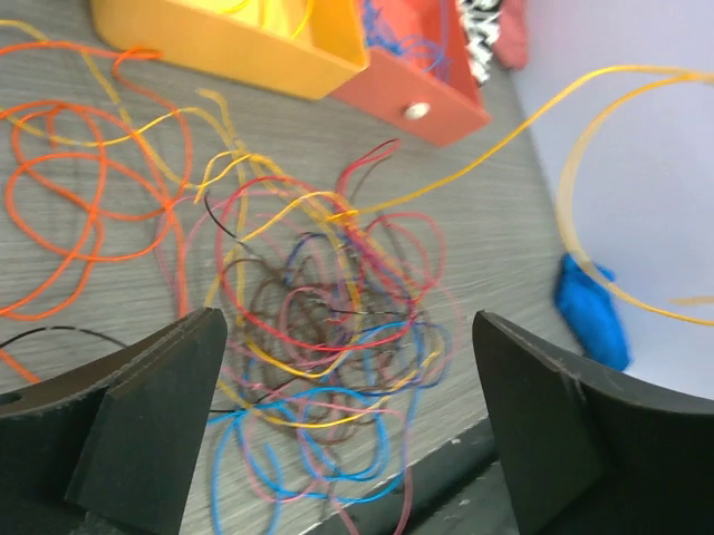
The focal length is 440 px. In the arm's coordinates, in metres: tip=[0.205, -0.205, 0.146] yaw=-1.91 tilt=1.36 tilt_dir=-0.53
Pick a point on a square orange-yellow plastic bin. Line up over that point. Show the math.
Square orange-yellow plastic bin: pixel (194, 36)
Spot straight below the gripper: (186, 377)
Gap right in the picture ≈ -0.042 m
Gap up in the picture ≈ 0.195 m
Picture right, in the arm's axes = (cos(yaw), sin(yaw)) = (cos(-1.91), sin(-1.91)) = (-0.333, -0.943)
Picture up, in the arm's axes = (-sin(yaw), cos(yaw)) = (0.943, -0.333)
Move = gap right × picture right + gap up × picture up = -0.042 × (-0.333, -0.943) + 0.195 × (0.943, -0.333) = (0.198, -0.025) m
New position = tip + move = (0.205, -0.205) + (0.198, -0.025) = (0.403, -0.230) m
Distance to move = √(0.198² + (-0.025)²) = 0.200 m
Lined up before moving (within 0.02 m)? 0.200 ≥ 0.02, so no
